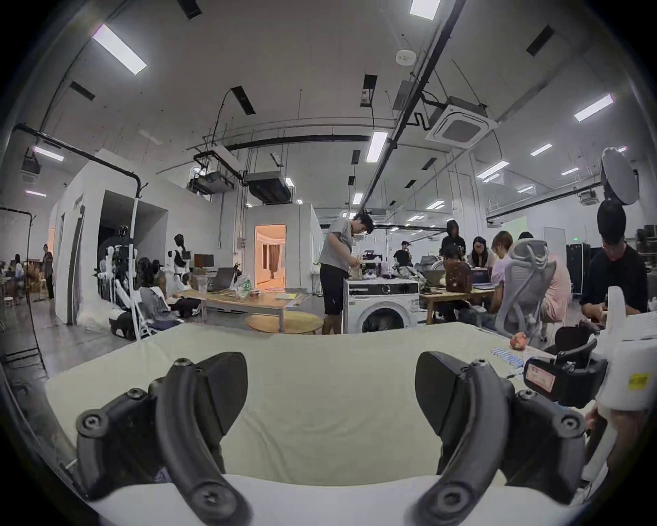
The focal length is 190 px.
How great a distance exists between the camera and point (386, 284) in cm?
146.1

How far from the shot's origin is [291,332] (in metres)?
1.565

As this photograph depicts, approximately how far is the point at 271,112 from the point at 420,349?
19.984 ft

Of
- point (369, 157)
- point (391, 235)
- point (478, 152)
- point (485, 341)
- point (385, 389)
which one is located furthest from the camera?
point (391, 235)

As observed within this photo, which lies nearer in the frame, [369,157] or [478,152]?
[369,157]

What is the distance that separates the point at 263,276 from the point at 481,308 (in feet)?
20.165

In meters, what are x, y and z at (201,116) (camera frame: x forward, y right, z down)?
(3.683, -3.622, -4.170)

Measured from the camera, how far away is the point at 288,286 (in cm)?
633.2

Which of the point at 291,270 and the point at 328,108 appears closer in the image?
the point at 328,108

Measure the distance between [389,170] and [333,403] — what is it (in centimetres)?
886.1

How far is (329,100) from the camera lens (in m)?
3.908

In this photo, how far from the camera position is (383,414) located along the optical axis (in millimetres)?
415

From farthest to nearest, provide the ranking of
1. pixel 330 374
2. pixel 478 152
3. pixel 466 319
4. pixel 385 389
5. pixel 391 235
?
pixel 391 235 → pixel 478 152 → pixel 466 319 → pixel 330 374 → pixel 385 389

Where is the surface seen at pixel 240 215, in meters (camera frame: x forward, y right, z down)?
(5.948, -2.955, -1.590)

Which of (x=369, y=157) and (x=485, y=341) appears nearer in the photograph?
(x=485, y=341)

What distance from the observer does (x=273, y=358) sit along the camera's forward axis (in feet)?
2.547

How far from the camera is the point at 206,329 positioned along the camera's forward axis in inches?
41.06

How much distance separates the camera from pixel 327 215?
867.9 cm

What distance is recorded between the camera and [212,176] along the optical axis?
14.807 ft

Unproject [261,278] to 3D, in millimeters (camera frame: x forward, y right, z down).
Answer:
(6314, -2252, 503)

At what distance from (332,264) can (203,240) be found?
190.55 inches

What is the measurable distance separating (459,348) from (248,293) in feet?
4.392

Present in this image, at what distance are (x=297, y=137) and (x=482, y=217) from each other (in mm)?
6320
